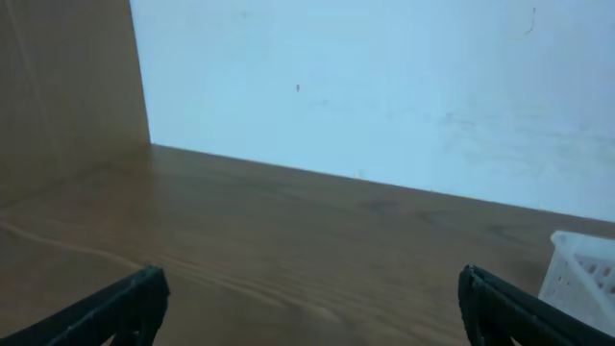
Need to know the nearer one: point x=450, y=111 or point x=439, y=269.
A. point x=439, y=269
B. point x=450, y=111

A. point x=439, y=269

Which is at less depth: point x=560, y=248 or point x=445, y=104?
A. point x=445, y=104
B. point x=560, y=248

B. point x=560, y=248

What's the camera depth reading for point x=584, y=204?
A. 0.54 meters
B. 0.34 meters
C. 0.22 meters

A. 0.54 meters

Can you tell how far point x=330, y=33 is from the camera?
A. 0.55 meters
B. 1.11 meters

A. 0.55 meters

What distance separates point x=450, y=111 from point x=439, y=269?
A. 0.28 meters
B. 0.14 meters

A. 0.28 meters

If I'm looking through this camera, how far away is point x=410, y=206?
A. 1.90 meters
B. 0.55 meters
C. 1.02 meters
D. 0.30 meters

B. 0.55 meters

